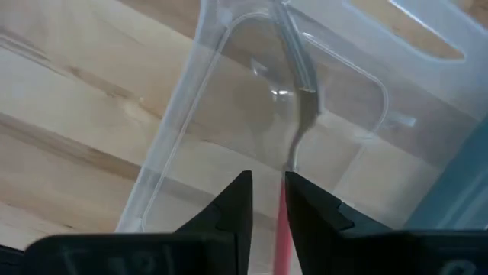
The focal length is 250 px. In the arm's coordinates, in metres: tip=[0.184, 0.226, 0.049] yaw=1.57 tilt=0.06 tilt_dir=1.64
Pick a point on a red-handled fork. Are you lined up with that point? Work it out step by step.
Red-handled fork: pixel (293, 145)
Spot straight below the gripper: (259, 134)
Error right in the image ≈ 0.025 m
Error up in the image ≈ -0.009 m
Image right, in the arm's axes = (cos(yaw), sin(yaw)) = (cos(1.57), sin(1.57)) = (0.001, 1.000)
Image up, in the arm's axes = (-sin(yaw), cos(yaw)) = (-1.000, 0.001)
Move = error right × image right + error up × image up = 0.025 × (0.001, 1.000) + (-0.009) × (-1.000, 0.001) = (0.009, 0.025) m
Goal = tip + move = (0.184, 0.226) + (0.009, 0.025) = (0.193, 0.251) m
Length of the move = √(0.009² + 0.025²) = 0.027 m
Lined up (within 0.02 m)? 0.027 ≥ 0.02, so no
